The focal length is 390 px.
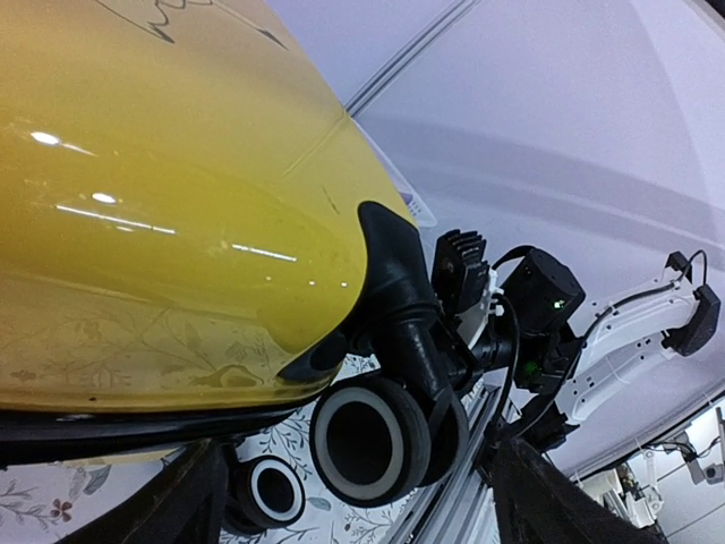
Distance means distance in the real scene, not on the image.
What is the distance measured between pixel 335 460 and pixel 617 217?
771 mm

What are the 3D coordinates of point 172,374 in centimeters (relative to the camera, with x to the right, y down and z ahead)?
(-6.1, 3.5, 11.3)

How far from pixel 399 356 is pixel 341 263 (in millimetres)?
47

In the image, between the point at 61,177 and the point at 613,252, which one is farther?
the point at 613,252

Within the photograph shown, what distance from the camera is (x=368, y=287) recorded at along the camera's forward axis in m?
0.140

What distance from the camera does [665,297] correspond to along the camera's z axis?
0.341 m

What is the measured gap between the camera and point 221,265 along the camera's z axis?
3.59 inches

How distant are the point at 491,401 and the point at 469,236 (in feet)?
1.919

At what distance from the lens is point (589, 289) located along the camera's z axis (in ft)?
2.309

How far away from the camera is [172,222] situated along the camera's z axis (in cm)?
7.8

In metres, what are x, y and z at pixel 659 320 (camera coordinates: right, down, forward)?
(0.338, 0.060, 0.341)

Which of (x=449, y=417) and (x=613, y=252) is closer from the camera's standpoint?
(x=449, y=417)

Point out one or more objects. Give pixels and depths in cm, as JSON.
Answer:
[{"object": "yellow shell", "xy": [170, 227], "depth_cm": 7.7}, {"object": "black wheel", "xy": [368, 440], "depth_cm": 13.6}]

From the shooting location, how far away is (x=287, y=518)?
22.0 cm

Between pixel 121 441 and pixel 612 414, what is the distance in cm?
88.7

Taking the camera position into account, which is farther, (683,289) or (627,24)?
(627,24)

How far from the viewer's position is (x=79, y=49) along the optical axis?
0.239ft

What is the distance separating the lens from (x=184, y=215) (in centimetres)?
8.0
